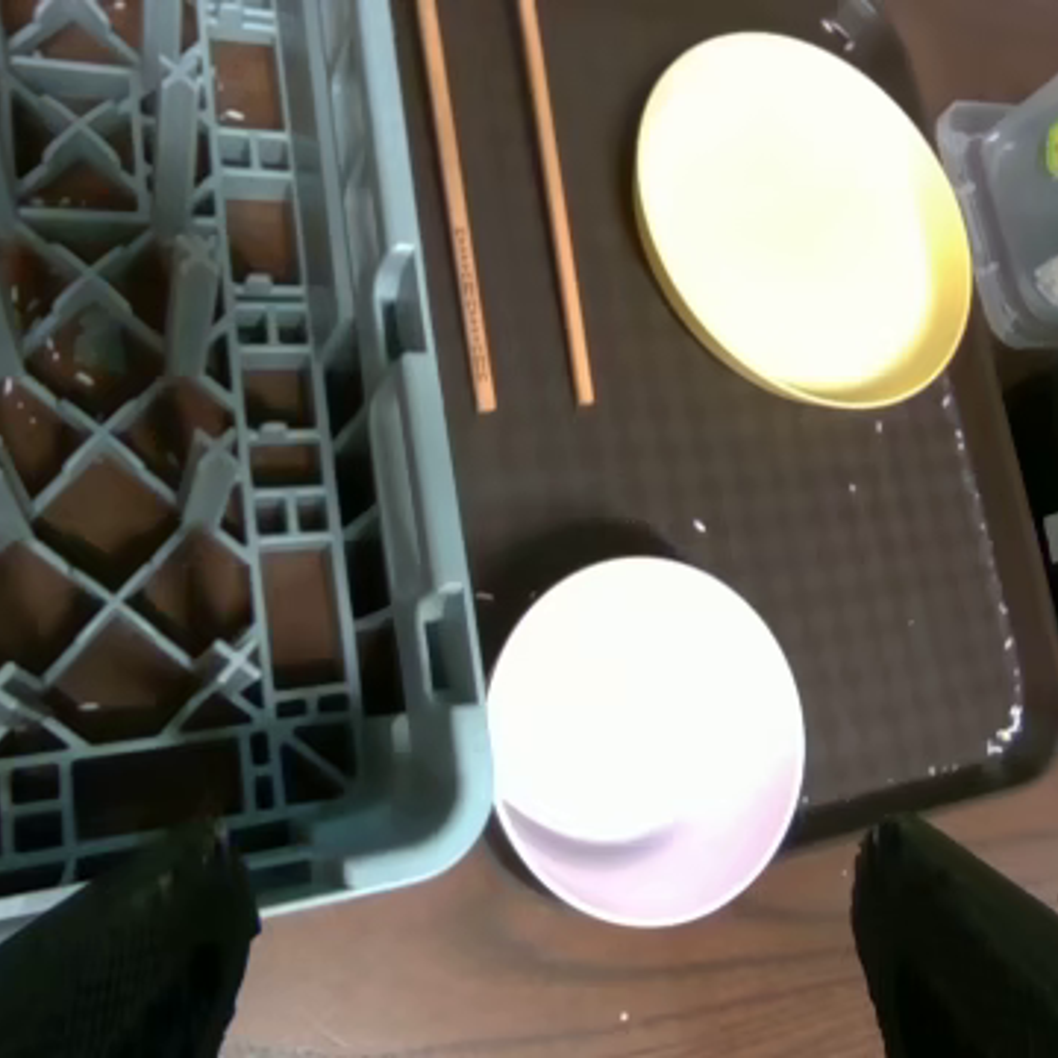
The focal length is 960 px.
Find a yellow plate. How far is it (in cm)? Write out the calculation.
Position in the image: (797, 201)
Edges: (658, 82), (941, 365)
Apparent span = sqrt((941 - 658)^2 + (365 - 82)^2) = 400 px
Actual span: about 18.4 cm
Depth = focal length * actual span / apparent span = 960 * 18.4 / 400 = 44.2 cm
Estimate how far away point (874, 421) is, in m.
0.45
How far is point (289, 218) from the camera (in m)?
0.34
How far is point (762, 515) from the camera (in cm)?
40.9
